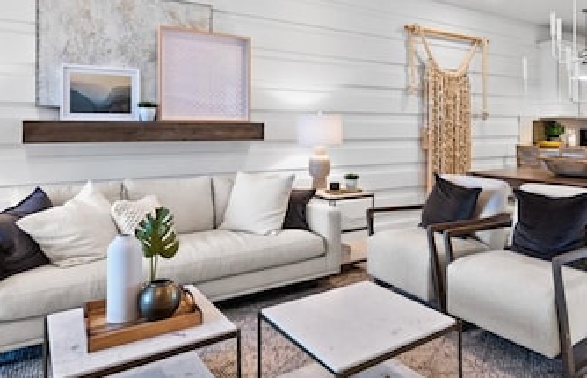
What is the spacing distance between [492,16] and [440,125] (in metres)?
1.68

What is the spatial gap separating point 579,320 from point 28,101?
3.53 metres

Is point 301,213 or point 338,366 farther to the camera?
point 301,213

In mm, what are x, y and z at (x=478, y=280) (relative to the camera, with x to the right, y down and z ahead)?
(1005, 481, 2448)

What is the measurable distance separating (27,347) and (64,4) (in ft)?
7.01

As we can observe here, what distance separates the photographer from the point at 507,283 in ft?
7.57

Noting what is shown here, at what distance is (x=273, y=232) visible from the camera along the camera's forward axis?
3353 mm

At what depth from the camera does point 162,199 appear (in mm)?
3392

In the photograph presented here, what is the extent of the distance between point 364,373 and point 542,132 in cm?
512

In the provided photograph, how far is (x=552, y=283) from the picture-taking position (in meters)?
2.16

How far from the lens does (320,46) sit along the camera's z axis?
14.0 ft

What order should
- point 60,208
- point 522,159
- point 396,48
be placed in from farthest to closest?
1. point 522,159
2. point 396,48
3. point 60,208

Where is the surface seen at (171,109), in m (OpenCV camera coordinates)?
(-0.89, -0.62, 3.64)

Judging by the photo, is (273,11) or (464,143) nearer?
(273,11)

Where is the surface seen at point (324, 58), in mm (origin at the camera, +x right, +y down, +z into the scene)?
(311, -1241, 4289)

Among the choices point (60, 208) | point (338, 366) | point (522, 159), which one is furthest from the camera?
point (522, 159)

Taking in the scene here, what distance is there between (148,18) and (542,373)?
341 cm

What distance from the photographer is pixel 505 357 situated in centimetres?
242

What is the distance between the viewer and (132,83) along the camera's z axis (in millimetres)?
3518

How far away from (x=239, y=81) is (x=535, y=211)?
2479 millimetres

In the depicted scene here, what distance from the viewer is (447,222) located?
2991 millimetres

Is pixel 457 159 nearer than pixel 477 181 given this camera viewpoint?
No

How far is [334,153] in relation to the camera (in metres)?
4.48
